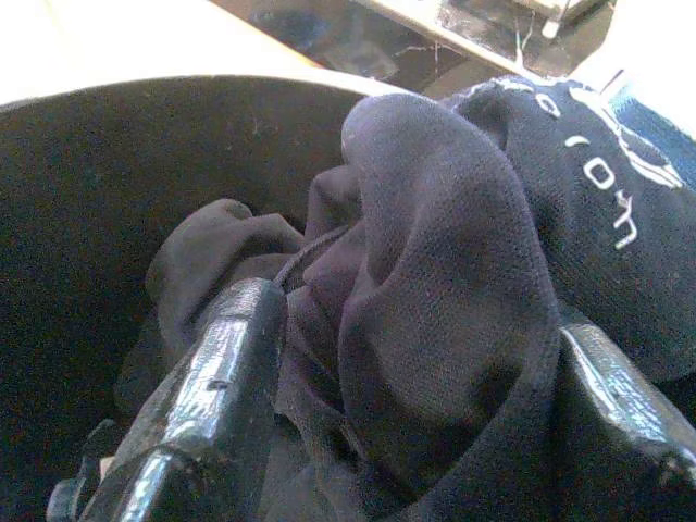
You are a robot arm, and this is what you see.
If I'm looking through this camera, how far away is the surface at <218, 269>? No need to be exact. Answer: 0.19 meters
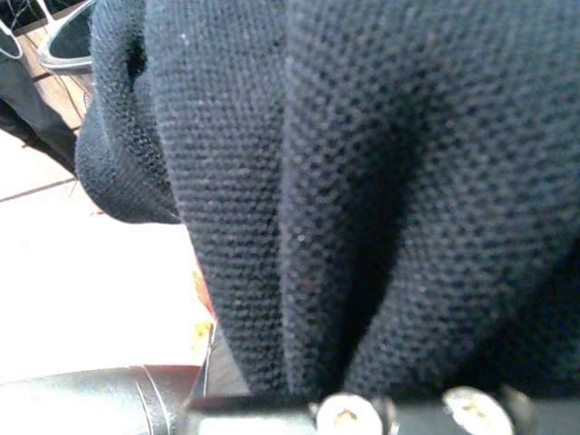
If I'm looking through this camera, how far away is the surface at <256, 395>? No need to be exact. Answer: 0.06 meters
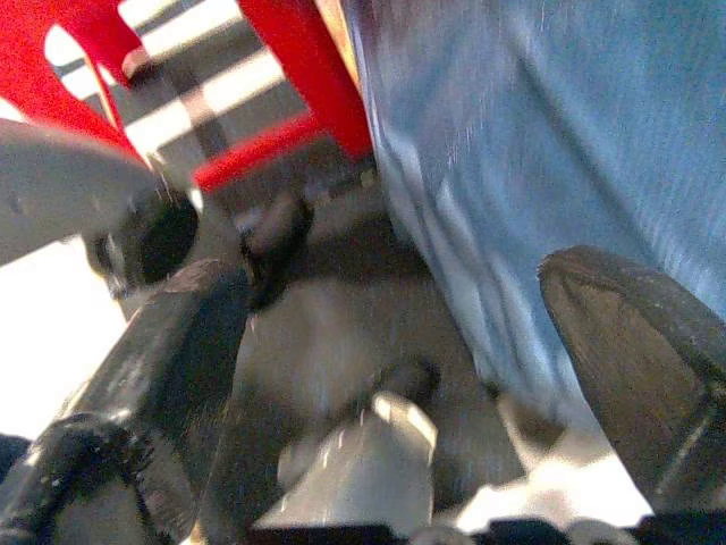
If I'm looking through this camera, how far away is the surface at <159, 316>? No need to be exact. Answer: 0.07 meters
